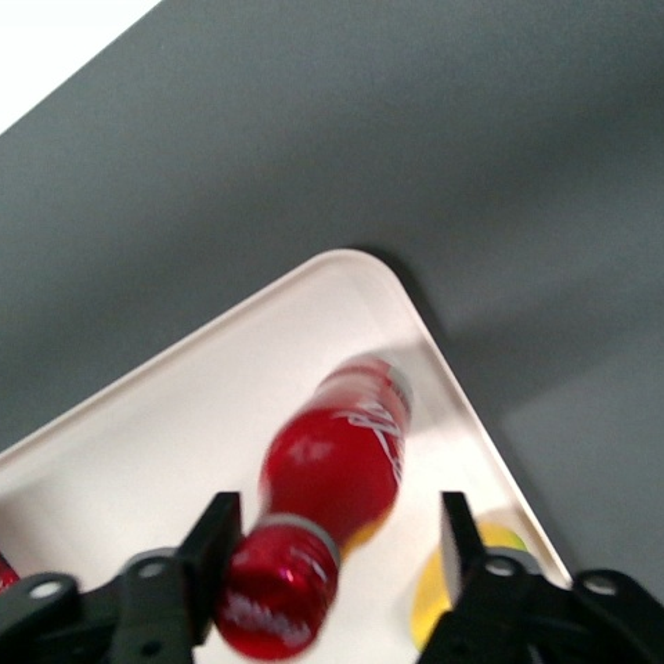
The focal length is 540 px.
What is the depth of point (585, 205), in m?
0.274
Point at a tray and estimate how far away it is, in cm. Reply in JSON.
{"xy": [109, 483], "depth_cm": 32.2}
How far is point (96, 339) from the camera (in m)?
0.313
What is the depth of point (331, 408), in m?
0.188
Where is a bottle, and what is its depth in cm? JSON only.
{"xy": [331, 466], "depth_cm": 16.1}
